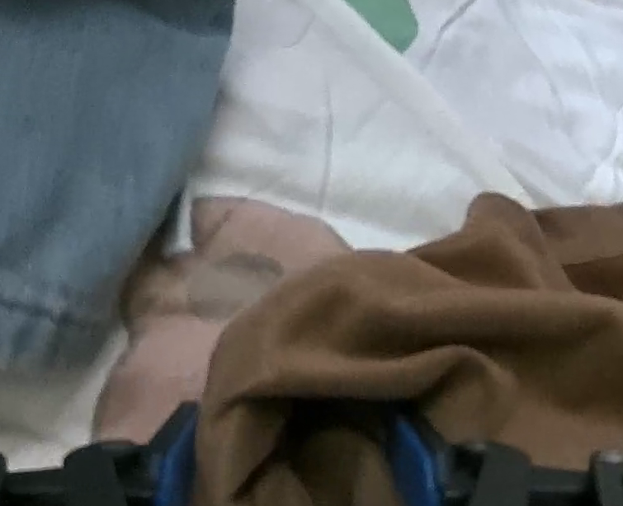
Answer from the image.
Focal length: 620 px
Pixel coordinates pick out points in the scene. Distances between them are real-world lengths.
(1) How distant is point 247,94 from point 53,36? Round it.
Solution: roughly 0.08 meters
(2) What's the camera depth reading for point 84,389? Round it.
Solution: roughly 0.16 meters
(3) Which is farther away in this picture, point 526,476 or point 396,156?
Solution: point 396,156
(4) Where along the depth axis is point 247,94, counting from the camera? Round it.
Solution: roughly 0.21 meters
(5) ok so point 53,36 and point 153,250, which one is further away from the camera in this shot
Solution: point 153,250
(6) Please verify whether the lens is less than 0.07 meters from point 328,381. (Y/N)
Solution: N
